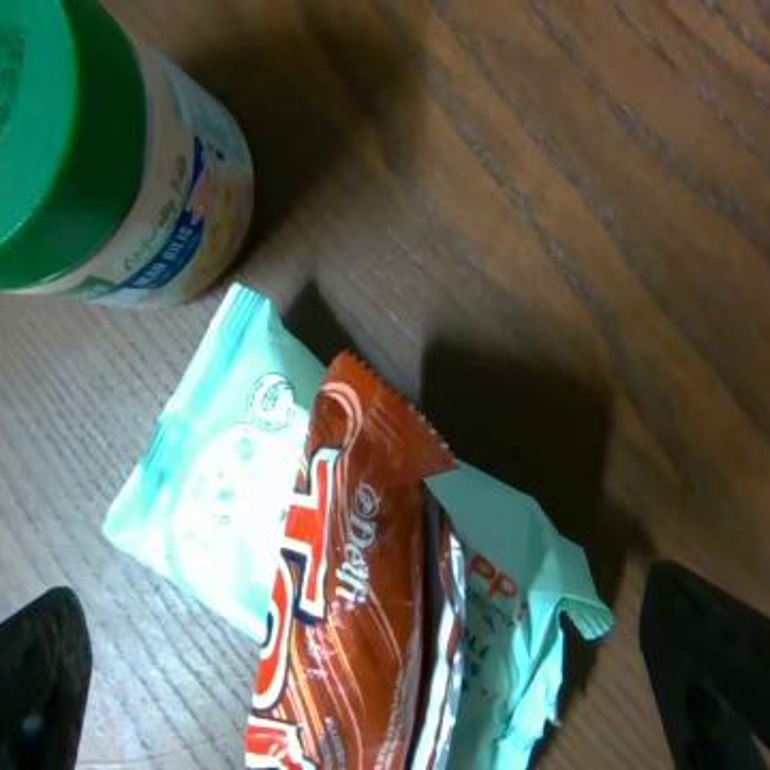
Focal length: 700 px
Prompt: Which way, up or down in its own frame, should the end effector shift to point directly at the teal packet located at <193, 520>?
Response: down

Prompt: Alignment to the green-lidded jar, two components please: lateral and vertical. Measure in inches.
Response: 2.2 inches to the left and 2.2 inches up

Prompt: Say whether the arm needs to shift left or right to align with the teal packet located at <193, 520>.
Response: left

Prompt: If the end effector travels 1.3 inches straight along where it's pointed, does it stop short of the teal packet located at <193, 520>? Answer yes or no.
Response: yes

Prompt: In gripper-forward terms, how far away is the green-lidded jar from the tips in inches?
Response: approx. 2.2 inches

